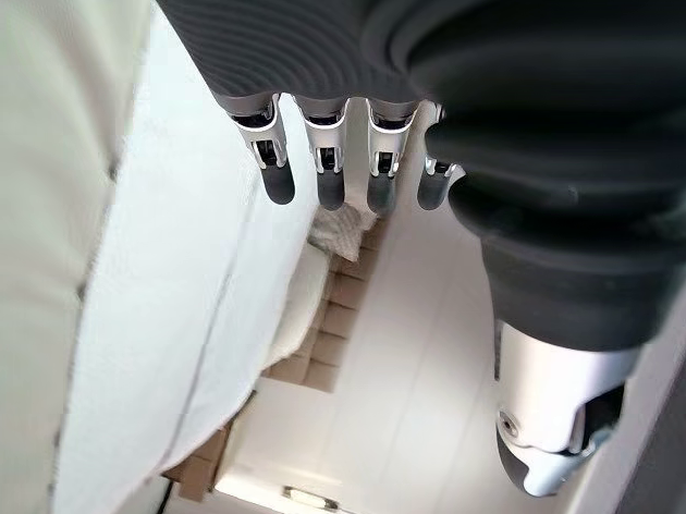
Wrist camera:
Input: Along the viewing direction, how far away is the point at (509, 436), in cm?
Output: 7.8
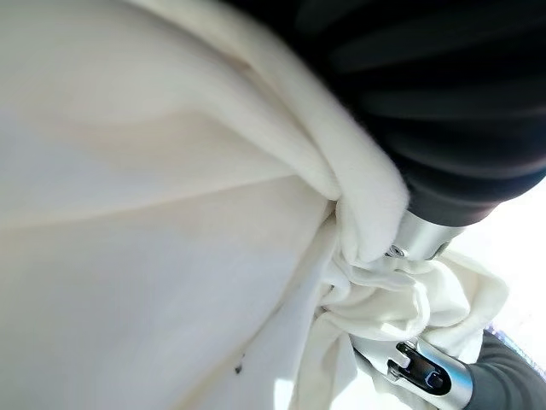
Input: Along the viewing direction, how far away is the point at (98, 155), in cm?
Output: 7.0
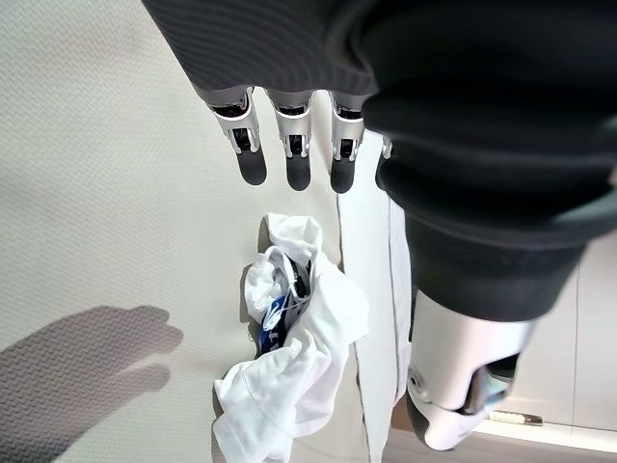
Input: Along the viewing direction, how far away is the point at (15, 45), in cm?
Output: 17.6
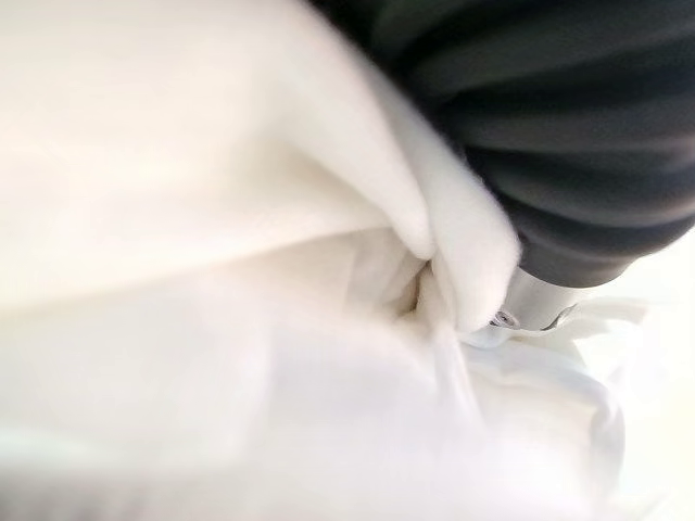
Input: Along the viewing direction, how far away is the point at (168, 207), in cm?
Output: 6.9
